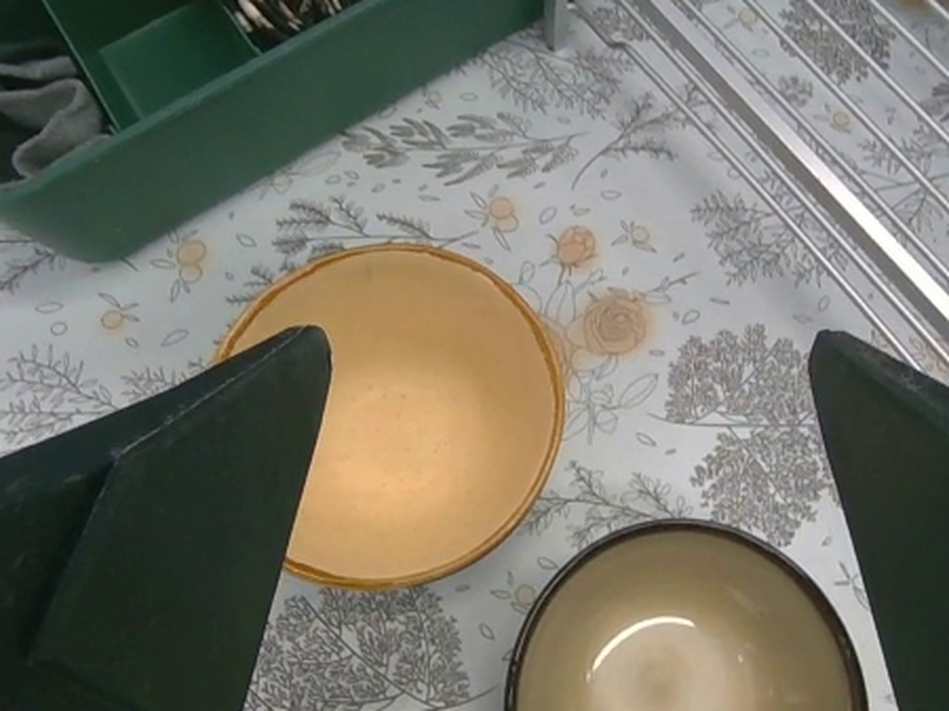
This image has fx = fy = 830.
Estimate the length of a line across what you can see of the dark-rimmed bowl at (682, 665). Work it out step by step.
Actual span ≈ 10.4 cm
Opposite edges: (519, 633), (846, 633)
Span in pixels = 846 − 519 = 327 px
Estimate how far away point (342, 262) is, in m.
0.28
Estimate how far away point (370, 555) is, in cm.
24.5
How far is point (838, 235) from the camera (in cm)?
37.3
